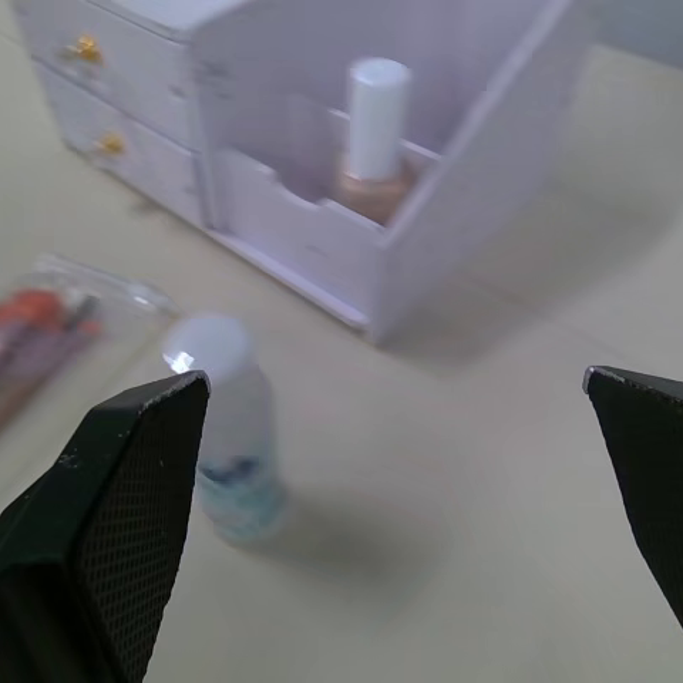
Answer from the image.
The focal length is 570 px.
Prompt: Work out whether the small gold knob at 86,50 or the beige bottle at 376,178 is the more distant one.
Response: The small gold knob

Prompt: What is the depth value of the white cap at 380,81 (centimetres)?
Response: 21.8 cm

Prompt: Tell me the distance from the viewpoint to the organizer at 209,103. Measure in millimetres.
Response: 263 mm

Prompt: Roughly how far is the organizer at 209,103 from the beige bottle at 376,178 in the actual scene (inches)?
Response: 3.5 in

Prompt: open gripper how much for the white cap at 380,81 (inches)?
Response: 0.9 in

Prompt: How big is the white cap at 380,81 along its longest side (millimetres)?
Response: 49 mm

